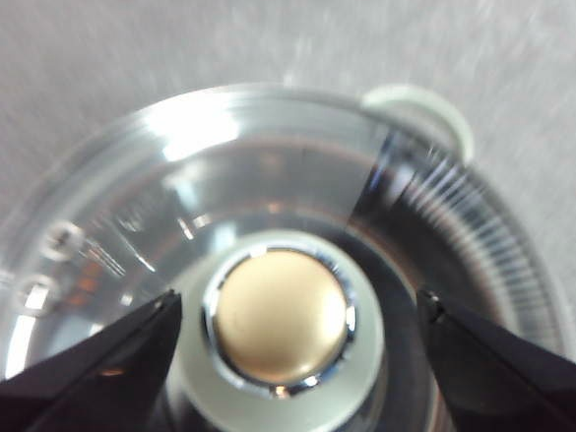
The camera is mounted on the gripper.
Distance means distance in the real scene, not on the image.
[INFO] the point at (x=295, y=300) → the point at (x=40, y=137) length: 33 cm
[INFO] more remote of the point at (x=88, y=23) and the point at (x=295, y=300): the point at (x=88, y=23)
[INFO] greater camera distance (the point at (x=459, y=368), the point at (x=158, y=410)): the point at (x=158, y=410)
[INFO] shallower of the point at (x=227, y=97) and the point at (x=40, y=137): the point at (x=227, y=97)
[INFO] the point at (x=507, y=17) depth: 44 cm
